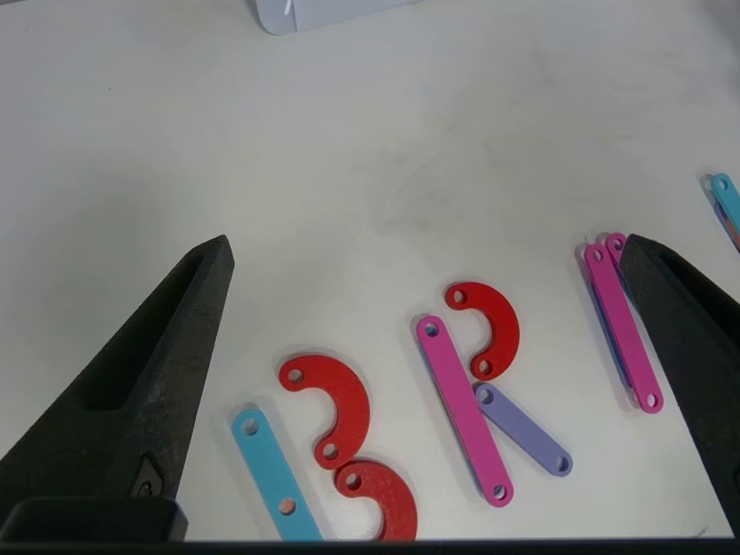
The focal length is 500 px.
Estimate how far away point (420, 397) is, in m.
0.331
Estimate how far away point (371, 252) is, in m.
0.342
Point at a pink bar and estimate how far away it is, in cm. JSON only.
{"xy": [476, 439], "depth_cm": 32.3}
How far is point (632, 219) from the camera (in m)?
0.402
